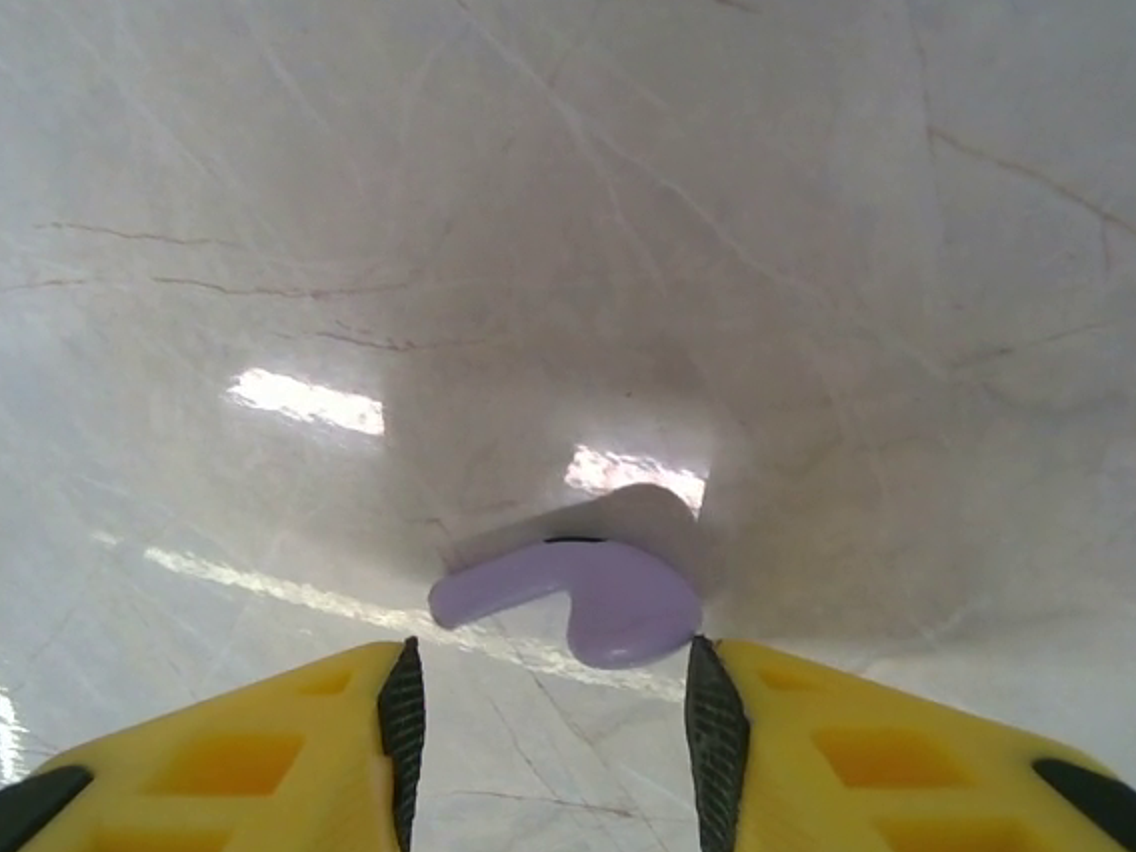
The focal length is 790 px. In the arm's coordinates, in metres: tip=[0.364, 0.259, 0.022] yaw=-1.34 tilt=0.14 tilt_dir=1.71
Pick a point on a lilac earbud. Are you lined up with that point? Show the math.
Lilac earbud: pixel (581, 593)
Spot straight below the gripper: (559, 642)
Error right in the image ~ 0.003 m
Error up in the image ~ 0.008 m
Image right, in the arm's axes = (cos(yaw), sin(yaw)) = (cos(-1.34), sin(-1.34)) = (0.229, -0.973)
Image up, in the arm's axes = (-sin(yaw), cos(yaw)) = (0.973, 0.229)
Move = error right * image right + error up * image up = 0.003 * (0.229, -0.973) + 0.008 * (0.973, 0.229) = (0.008, -0.001) m
New position = tip + move = (0.364, 0.259) + (0.008, -0.001) = (0.372, 0.258) m
Length of the move = sqrt(0.008**2 + (-0.001)**2) = 0.008 m
Lined up (within 0.02 m)? 0.008 < 0.02, so yes
